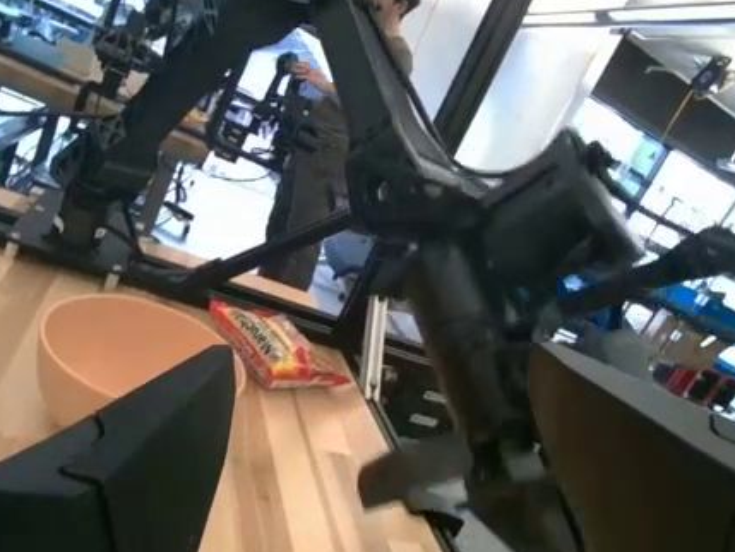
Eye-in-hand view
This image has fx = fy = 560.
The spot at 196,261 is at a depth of 30.1 in.
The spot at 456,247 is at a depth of 12.9 in.
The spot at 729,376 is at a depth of 172.9 in.
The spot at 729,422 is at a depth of 2.9 in.
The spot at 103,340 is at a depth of 17.0 in.
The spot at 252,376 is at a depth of 23.0 in.
